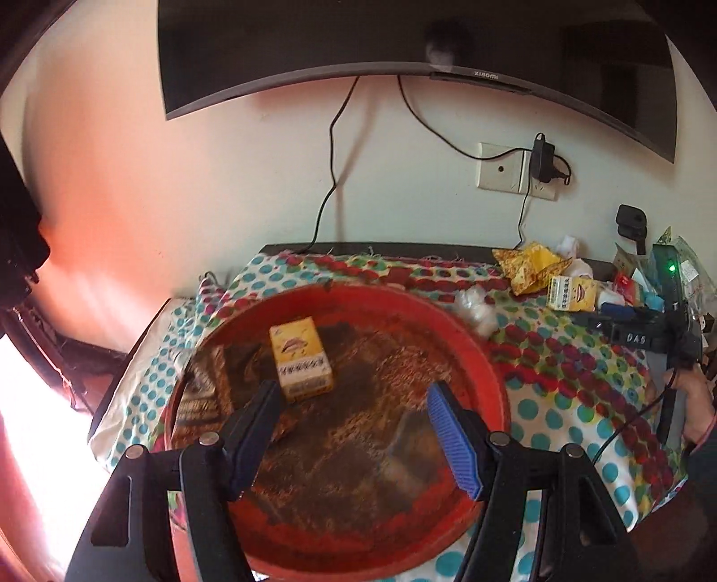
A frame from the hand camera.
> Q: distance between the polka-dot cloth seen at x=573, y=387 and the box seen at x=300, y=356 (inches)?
approx 12.7 inches
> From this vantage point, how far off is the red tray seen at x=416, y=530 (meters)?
The depth is 0.164 meters.
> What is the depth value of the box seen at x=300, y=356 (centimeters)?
Somewhere near 27.2 centimeters.
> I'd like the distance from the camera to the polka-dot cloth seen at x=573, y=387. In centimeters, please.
The polka-dot cloth seen at x=573, y=387 sits about 24.2 centimeters away.
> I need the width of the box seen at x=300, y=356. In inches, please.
About 2.0 inches.
